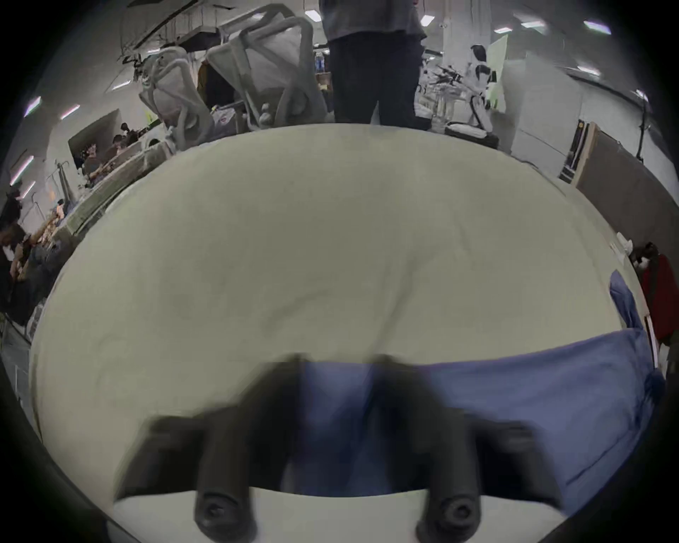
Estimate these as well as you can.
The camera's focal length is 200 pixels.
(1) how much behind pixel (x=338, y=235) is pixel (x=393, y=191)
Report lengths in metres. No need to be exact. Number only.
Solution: 0.06
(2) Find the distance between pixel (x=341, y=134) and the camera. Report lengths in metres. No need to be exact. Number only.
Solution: 0.46
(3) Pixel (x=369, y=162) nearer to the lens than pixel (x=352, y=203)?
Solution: No
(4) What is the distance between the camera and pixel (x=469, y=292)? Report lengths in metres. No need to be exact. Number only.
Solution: 0.14
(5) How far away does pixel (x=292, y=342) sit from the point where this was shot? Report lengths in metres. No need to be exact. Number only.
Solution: 0.12
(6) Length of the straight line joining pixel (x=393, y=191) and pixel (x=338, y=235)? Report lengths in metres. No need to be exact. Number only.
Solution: 0.11
